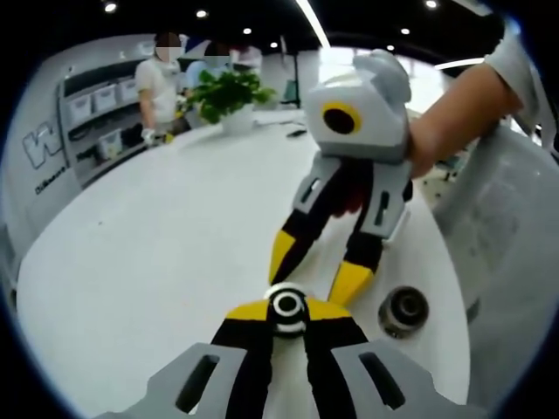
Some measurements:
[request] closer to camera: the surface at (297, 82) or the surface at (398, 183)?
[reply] The surface at (398, 183), by the look of it.
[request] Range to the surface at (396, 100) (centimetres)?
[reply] It's 9.5 centimeters away.
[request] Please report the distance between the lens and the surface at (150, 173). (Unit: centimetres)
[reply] That's 44.4 centimeters.
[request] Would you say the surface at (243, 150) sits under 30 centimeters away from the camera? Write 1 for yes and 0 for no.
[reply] 0
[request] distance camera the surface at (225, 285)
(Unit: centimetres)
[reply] 15.5 centimeters or so.
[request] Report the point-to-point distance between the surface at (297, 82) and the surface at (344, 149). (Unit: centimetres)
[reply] The distance is about 200.6 centimeters.
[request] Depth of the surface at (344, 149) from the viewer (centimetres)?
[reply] I'd say 14.1 centimeters.
